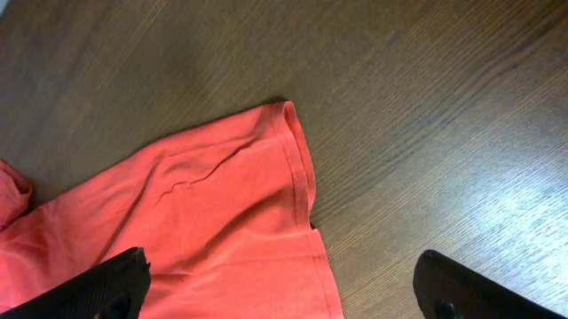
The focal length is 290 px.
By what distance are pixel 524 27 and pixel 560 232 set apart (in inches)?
7.13

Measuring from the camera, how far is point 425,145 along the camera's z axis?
0.861 feet

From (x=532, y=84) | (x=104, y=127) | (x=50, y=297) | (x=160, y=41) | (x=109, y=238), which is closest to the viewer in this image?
(x=50, y=297)

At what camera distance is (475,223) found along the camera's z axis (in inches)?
10.51

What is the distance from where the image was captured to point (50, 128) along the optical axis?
337 mm

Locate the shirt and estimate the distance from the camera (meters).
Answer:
(288, 116), 0.281 meters

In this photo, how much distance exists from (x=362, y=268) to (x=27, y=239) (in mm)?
429

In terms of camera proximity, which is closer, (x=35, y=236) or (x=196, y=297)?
(x=196, y=297)

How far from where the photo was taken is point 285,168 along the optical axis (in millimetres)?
292

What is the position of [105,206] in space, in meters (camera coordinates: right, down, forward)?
(-0.211, 0.058, 0.343)

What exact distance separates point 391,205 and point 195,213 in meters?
0.207

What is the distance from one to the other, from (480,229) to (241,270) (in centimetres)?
24.5

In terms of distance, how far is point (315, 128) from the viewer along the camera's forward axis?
0.279 metres

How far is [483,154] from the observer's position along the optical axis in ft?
0.835

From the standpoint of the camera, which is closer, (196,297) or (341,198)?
(341,198)

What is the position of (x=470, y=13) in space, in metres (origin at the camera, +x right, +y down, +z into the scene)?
(0.157, -0.120, 0.236)

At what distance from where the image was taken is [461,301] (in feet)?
0.237

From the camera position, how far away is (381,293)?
298 millimetres
